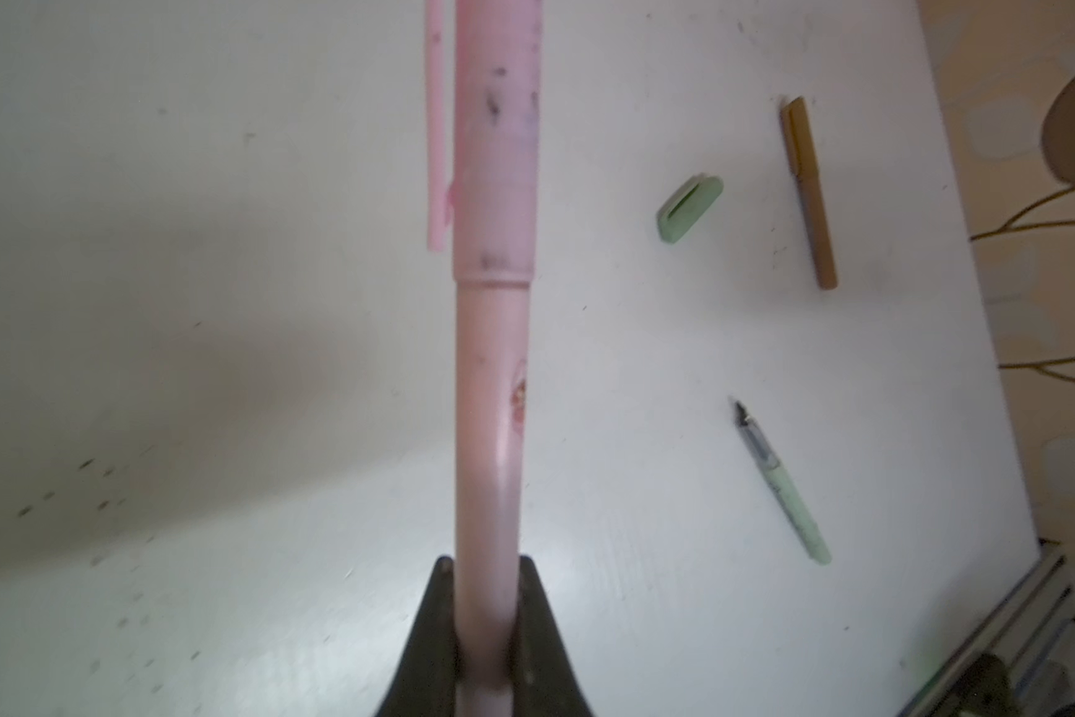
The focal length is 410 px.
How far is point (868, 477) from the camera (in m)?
0.314
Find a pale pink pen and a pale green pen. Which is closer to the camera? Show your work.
Pale pink pen: at (500, 0), depth ≈ 5.6 cm
Pale green pen: at (772, 467), depth ≈ 26.3 cm
Comparison: 5.6 < 26.3
Closer to the camera: pale pink pen
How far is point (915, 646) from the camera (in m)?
0.314
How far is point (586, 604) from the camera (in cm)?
20.5
